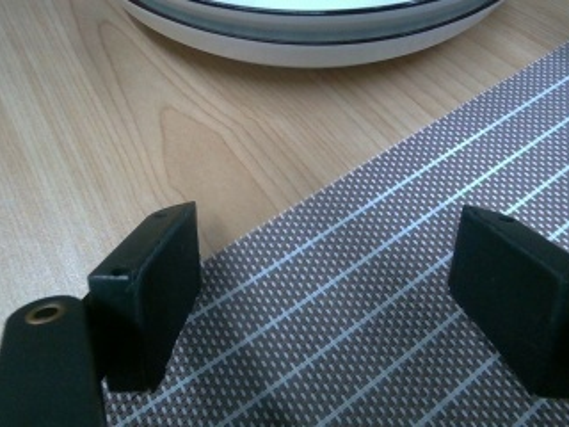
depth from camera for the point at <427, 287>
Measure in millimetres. 104
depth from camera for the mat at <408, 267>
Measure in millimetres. 107
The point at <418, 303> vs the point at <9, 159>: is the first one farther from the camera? no
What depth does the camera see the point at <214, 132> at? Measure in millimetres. 131
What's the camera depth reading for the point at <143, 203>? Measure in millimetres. 118
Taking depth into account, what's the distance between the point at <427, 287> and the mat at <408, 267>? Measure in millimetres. 7
